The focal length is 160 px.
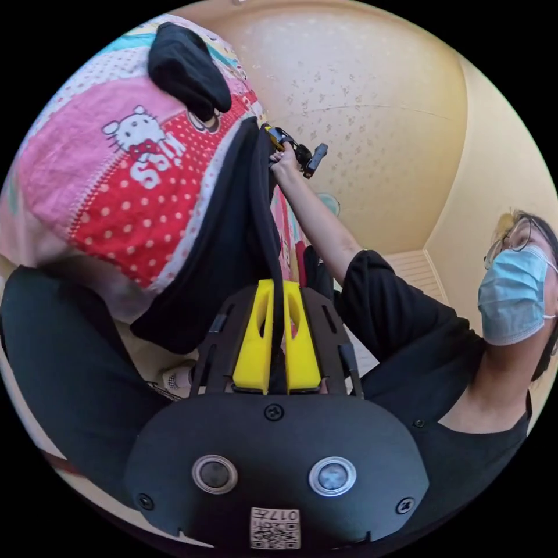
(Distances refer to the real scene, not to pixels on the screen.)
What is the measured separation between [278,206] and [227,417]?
88.2cm

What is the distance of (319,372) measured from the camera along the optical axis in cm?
6.5

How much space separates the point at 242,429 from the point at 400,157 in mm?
2361

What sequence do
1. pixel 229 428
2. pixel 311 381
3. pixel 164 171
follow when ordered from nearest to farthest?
pixel 229 428
pixel 311 381
pixel 164 171

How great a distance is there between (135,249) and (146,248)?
0.044 feet

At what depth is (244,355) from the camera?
0.071 meters

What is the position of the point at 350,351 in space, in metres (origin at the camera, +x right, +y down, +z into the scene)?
(0.034, 0.033, 0.072)

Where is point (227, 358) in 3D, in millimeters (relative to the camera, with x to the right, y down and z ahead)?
(-24, 34, 68)

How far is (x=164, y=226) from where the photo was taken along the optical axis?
0.154 meters

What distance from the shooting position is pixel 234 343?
7.5 cm

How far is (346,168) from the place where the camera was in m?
1.448

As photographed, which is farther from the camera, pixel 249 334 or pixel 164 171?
pixel 164 171

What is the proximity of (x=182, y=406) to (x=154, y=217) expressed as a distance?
184 mm

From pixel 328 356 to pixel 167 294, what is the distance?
20.5 cm

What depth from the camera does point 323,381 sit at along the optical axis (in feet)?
0.202

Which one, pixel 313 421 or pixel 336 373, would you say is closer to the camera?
pixel 313 421

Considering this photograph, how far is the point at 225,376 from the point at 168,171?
0.231m

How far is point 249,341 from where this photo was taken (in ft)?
0.254

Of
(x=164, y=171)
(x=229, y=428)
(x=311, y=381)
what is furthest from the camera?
(x=164, y=171)

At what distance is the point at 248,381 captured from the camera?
6.1 centimetres

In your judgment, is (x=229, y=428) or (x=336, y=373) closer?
(x=229, y=428)

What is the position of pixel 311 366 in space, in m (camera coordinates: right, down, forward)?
(0.014, 0.036, 0.067)

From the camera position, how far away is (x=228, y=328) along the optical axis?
0.271 ft
